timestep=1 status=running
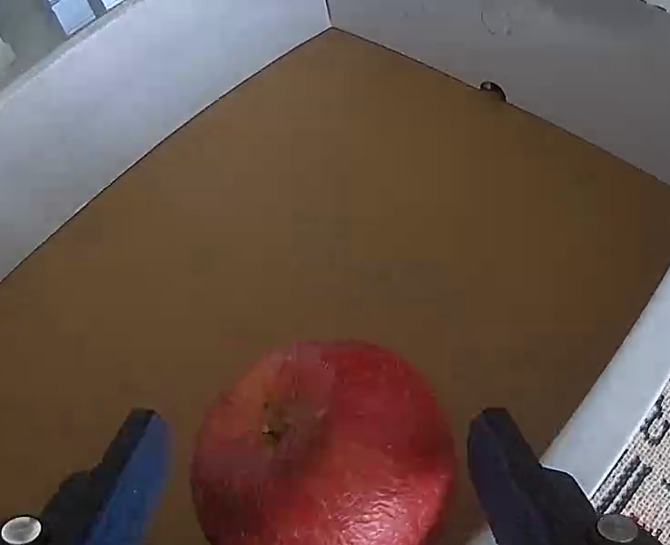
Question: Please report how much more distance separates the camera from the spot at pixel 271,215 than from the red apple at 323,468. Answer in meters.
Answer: 0.209

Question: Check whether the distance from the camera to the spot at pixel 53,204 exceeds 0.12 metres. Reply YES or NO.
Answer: YES.

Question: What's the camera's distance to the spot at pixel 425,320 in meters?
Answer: 0.249

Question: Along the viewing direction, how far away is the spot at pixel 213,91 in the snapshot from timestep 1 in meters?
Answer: 0.355

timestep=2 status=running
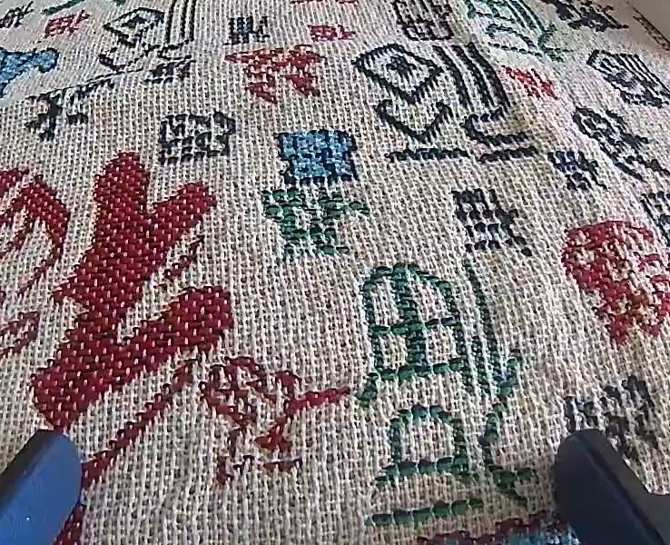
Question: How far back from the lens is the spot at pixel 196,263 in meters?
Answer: 0.140

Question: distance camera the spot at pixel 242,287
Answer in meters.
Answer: 0.136

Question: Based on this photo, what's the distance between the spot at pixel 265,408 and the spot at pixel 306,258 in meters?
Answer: 0.041

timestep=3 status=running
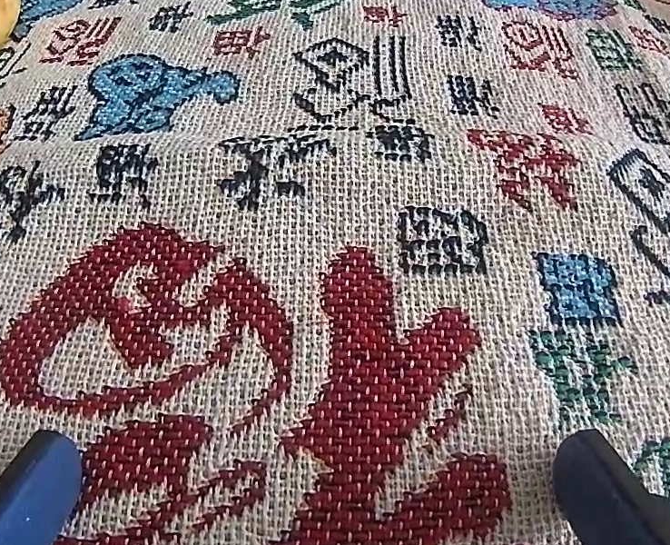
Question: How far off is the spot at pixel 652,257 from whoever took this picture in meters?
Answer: 0.144

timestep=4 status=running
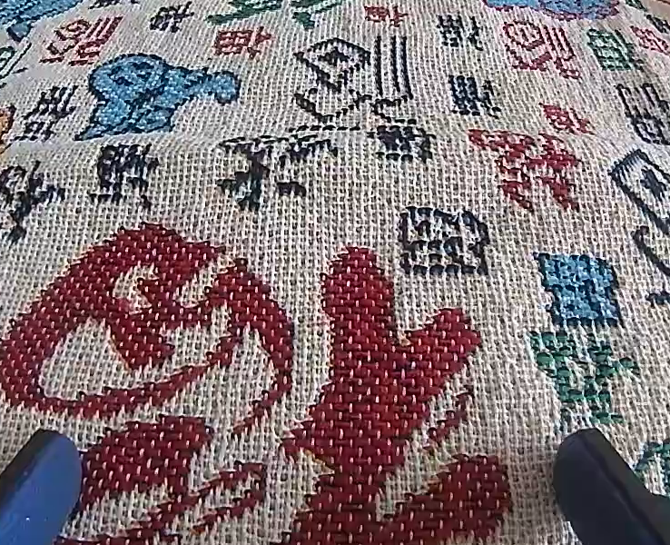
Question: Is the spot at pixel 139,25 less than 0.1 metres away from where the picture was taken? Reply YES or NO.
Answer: NO.

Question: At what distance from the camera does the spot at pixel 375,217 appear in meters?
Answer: 0.149

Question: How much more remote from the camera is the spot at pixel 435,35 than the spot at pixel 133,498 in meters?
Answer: 0.101

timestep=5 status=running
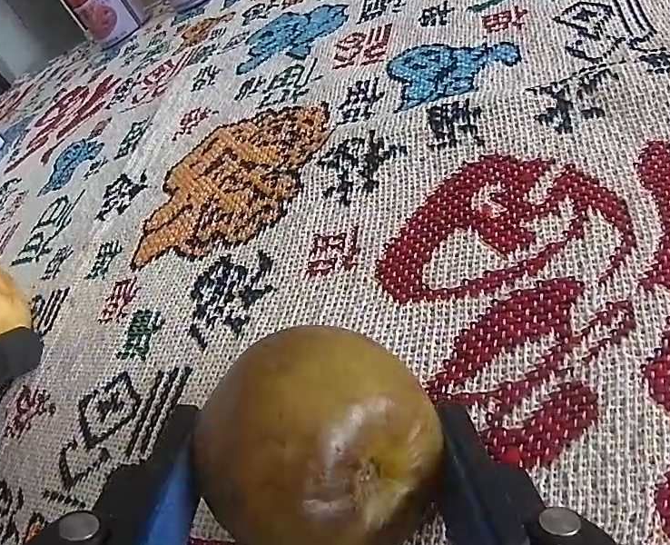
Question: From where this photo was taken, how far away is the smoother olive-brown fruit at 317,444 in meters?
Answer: 0.087

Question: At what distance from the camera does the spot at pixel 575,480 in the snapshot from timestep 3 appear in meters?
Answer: 0.095

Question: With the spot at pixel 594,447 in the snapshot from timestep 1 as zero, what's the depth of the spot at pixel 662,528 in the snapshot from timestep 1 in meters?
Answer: 0.067

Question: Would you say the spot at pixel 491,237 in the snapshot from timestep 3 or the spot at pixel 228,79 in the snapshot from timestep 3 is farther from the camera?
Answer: spot at pixel 228,79 in the snapshot from timestep 3

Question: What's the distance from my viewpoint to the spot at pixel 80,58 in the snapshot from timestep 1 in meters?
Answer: 0.269

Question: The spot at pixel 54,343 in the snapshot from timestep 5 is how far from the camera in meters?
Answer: 0.221

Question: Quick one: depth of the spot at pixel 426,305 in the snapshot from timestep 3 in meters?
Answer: 0.134

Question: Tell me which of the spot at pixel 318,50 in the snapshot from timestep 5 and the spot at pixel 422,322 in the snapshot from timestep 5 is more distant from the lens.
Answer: spot at pixel 318,50 in the snapshot from timestep 5

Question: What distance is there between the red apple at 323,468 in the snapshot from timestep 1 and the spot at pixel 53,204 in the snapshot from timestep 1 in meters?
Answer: 0.289

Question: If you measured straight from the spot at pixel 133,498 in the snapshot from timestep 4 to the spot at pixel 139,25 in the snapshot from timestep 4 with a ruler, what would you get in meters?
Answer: 0.193

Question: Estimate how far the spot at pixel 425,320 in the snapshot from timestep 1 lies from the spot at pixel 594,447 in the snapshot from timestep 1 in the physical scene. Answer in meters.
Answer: 0.138

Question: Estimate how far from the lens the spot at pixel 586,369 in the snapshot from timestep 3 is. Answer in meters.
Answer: 0.124

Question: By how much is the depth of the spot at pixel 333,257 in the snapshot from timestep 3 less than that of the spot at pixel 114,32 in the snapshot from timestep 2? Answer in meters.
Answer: 0.069

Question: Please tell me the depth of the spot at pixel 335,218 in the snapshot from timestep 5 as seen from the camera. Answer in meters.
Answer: 0.191

